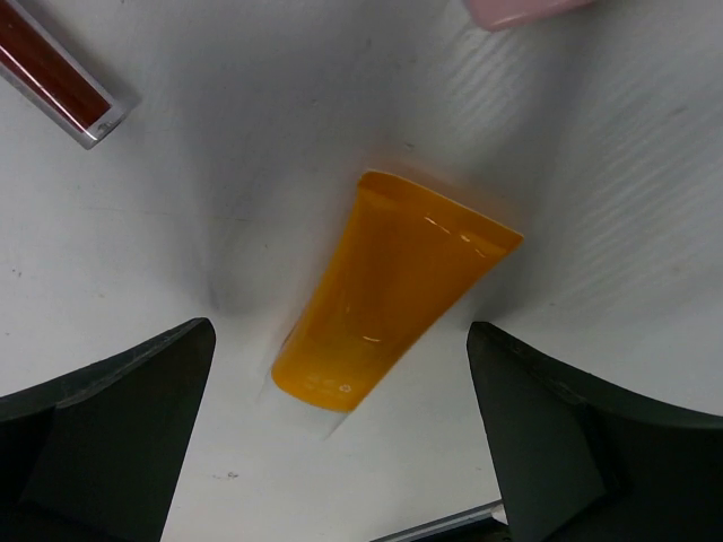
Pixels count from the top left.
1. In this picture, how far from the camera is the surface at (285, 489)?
27.5 centimetres
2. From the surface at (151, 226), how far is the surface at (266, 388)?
9.0 centimetres
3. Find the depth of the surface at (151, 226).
12.8 centimetres
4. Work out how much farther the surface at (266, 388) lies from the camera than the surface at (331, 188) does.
7.4 centimetres
